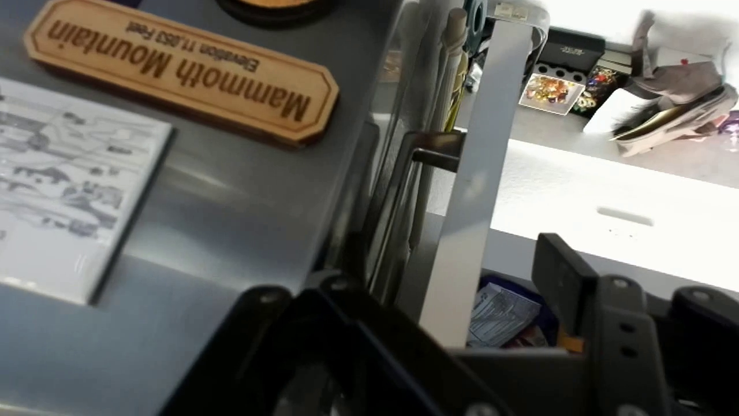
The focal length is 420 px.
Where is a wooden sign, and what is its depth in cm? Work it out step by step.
Location: (185, 73)
Edge pixels: (35, 17), (330, 113)
Apparent span = √((330 − 35)² + (113 − 17)²) = 310 px
Actual span ≈ 11.4 cm
Distance = focal length × actual span ÷ apparent span = 420 × 11.4 ÷ 310 = 15.4 cm
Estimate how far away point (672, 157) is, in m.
0.91
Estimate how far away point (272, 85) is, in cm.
15.1
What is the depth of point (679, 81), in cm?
74.1
